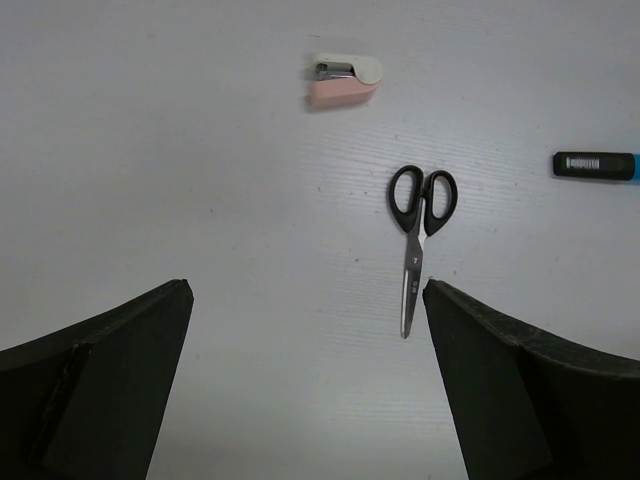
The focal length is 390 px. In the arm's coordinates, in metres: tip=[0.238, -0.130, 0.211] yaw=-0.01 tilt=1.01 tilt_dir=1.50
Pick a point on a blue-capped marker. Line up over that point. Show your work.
Blue-capped marker: pixel (596, 164)
Spot straight below the gripper: (294, 289)
Offset right in the image ≈ 0.287 m
Offset up in the image ≈ 0.117 m
Image right, in the arm's axes = (cos(yaw), sin(yaw)) = (cos(-0.01), sin(-0.01)) = (1.000, -0.010)
Image up, in the arm's axes = (-sin(yaw), cos(yaw)) = (0.010, 1.000)
Move = offset right × image right + offset up × image up = 0.287 × (1.000, -0.010) + 0.117 × (0.010, 1.000) = (0.288, 0.114) m
Target = tip + move = (0.238, -0.130) + (0.288, 0.114) = (0.526, -0.016) m
Distance to move = √(0.288² + 0.114²) = 0.310 m
Lined up to begin with (within 0.02 m)? 0.310 ≥ 0.02, so no
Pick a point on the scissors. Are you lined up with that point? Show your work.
Scissors: pixel (418, 225)
Spot straight below the gripper: (294, 289)
Offset right in the image ≈ 0.113 m
Offset up in the image ≈ 0.058 m
Image right, in the arm's axes = (cos(yaw), sin(yaw)) = (cos(-0.01), sin(-0.01)) = (1.000, -0.010)
Image up, in the arm's axes = (-sin(yaw), cos(yaw)) = (0.010, 1.000)
Move = offset right × image right + offset up × image up = 0.113 × (1.000, -0.010) + 0.058 × (0.010, 1.000) = (0.114, 0.057) m
Target = tip + move = (0.238, -0.130) + (0.114, 0.057) = (0.352, -0.073) m
Distance to move = √(0.114² + 0.057²) = 0.127 m
Lined up (within 0.02 m)? 0.127 ≥ 0.02, so no
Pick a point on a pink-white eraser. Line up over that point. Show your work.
Pink-white eraser: pixel (343, 82)
Spot straight below the gripper: (294, 289)
Offset right in the image ≈ 0.042 m
Offset up in the image ≈ 0.179 m
Image right, in the arm's axes = (cos(yaw), sin(yaw)) = (cos(-0.01), sin(-0.01)) = (1.000, -0.010)
Image up, in the arm's axes = (-sin(yaw), cos(yaw)) = (0.010, 1.000)
Move = offset right × image right + offset up × image up = 0.042 × (1.000, -0.010) + 0.179 × (0.010, 1.000) = (0.044, 0.179) m
Target = tip + move = (0.238, -0.130) + (0.044, 0.179) = (0.282, 0.049) m
Distance to move = √(0.044² + 0.179²) = 0.184 m
Lined up to begin with (within 0.02 m)? 0.184 ≥ 0.02, so no
